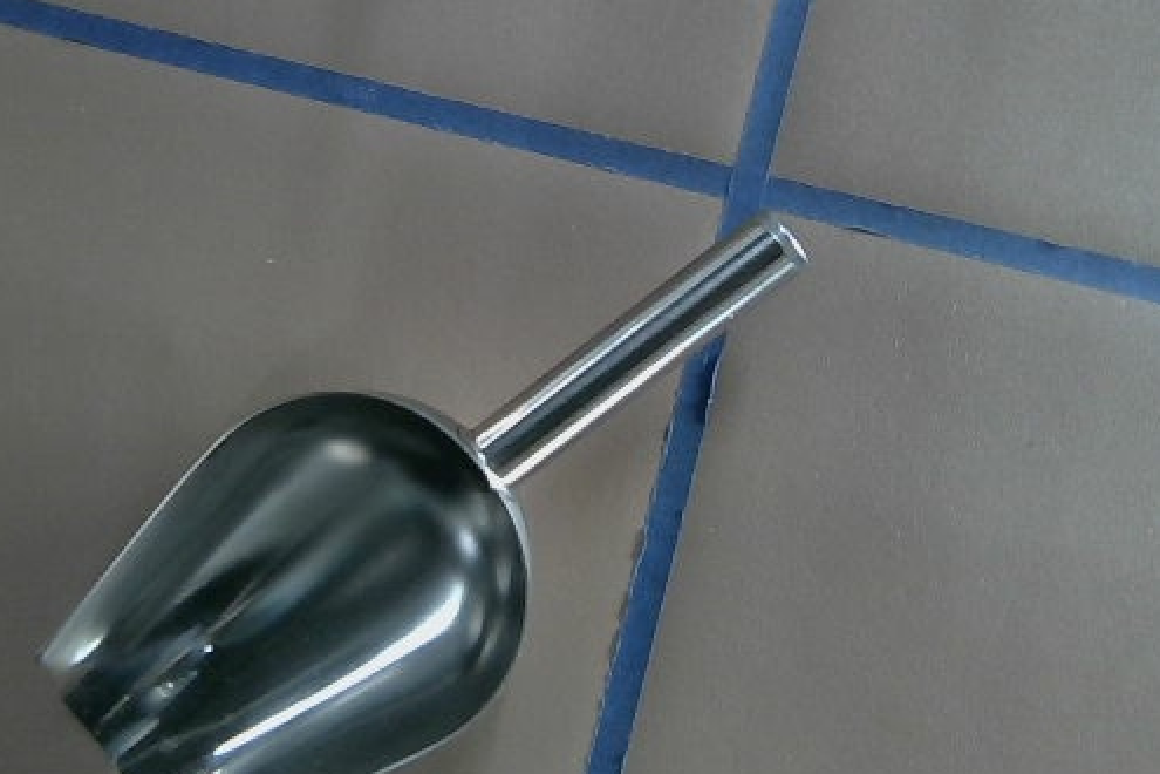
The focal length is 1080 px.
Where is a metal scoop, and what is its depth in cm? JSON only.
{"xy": [312, 594], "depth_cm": 29.0}
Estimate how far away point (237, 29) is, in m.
0.336
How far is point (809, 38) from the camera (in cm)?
32.5
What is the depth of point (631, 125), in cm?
32.6
